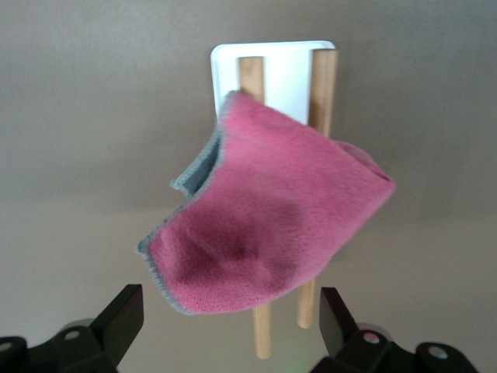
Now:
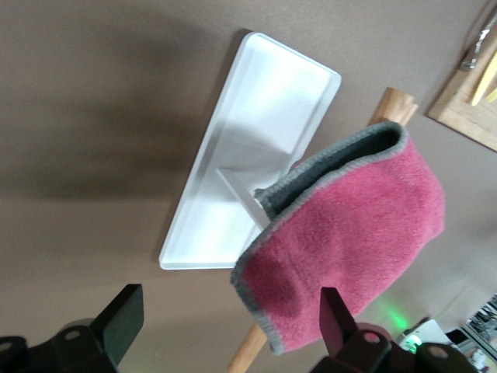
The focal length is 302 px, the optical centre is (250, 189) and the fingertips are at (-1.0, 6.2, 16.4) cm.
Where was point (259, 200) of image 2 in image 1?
[179, 188]
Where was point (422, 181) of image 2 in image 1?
[264, 140]
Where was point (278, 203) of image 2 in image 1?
[192, 188]
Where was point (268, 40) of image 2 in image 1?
[227, 46]
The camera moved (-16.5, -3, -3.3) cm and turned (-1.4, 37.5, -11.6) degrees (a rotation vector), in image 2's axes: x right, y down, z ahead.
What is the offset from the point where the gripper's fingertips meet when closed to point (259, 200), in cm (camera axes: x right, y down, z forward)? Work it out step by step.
Same point in image 1: (179, 188)
Lens distortion: small
Without the rotation = (179, 188) rotated by (1.4, -37.5, 11.6) degrees = (-113, 128)
Parallax in x = -113 - 259 = -372 px
Pixels from centre = -113 - 250 = -363 px
Depth = (focal length * move right - pixels from centre * move ahead) / parallax = (302 * (-16.5) - (-363) * (-3.3)) / (-372) = (-4983 - 1197.9) / (-372) = -6180.9 / (-372) = 16.6 cm
Right of the camera = (x - centre x) * depth / focal length = (259 - 250) * 16.6 / 302 = 0.5 cm
Down from the camera = (y - centre y) * depth / focal length = (200 - 189) * 16.6 / 302 = 0.6 cm
From the fingertips = (right, down, depth) - fingertips = (0.5, 0.6, 16.6) - (-1.0, 6.2, 16.4) = (1.5, -5.6, 0.2) cm
Between the fingers? no
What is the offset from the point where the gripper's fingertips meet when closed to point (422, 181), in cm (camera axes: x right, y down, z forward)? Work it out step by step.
Same point in image 1: (264, 140)
Lens distortion: small
Without the rotation = (264, 140) rotated by (1.4, -37.5, 11.6) degrees = (55, 103)
Parallax in x = 55 - 422 = -367 px
Pixels from centre = 55 - 250 = -195 px
Depth = (focal length * move right - pixels from centre * move ahead) / parallax = (302 * (-16.5) - (-195) * (-3.3)) / (-367) = (-4983 - 643.5) / (-367) = -5626.5 / (-367) = 15.3 cm
Right of the camera = (x - centre x) * depth / focal length = (422 - 250) * 15.3 / 302 = 8.7 cm
Down from the camera = (y - centre y) * depth / focal length = (181 - 189) * 15.3 / 302 = -0.4 cm
From the fingertips = (right, down, depth) - fingertips = (8.7, -0.4, 15.3) - (-1.0, 6.2, 16.4) = (9.7, -6.6, -1.1) cm
Between the fingers? no
